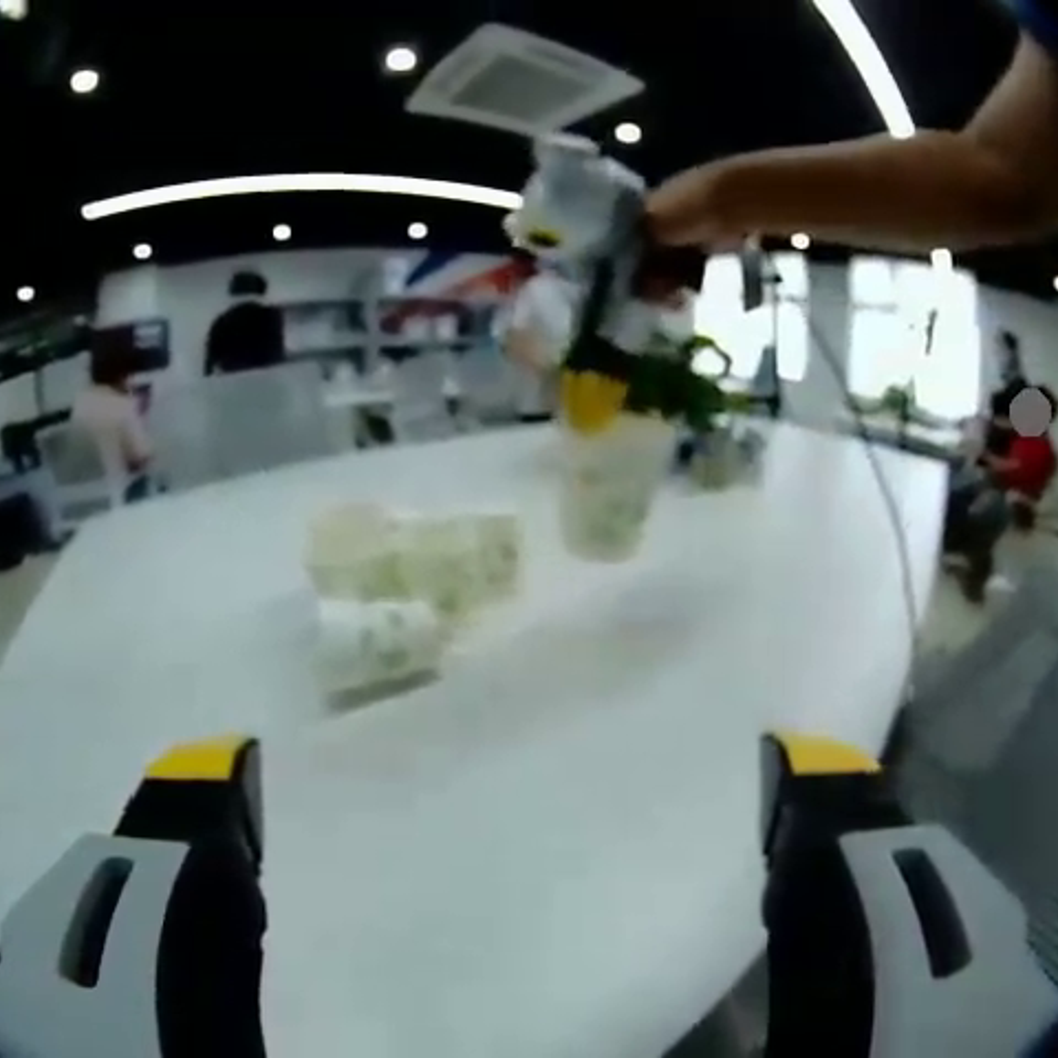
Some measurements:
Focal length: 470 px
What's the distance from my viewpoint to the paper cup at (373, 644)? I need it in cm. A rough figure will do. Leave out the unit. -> 30
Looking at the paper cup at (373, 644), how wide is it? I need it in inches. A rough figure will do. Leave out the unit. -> 2
